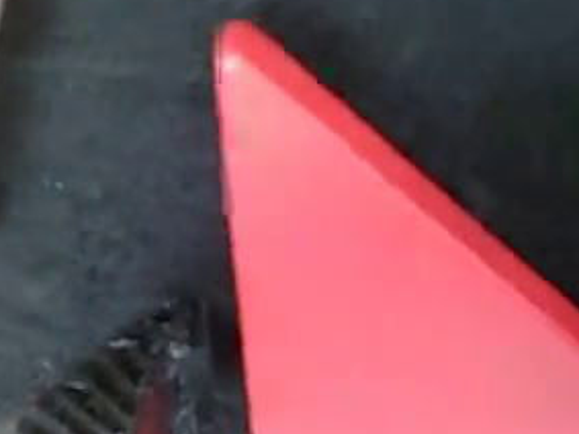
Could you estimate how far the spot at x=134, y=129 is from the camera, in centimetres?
10.0 cm

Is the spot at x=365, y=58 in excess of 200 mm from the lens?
nope

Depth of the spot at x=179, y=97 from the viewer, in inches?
3.8 in

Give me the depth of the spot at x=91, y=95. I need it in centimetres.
9.8 cm

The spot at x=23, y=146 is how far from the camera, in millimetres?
103 mm

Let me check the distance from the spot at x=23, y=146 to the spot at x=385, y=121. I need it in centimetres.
4.0 cm

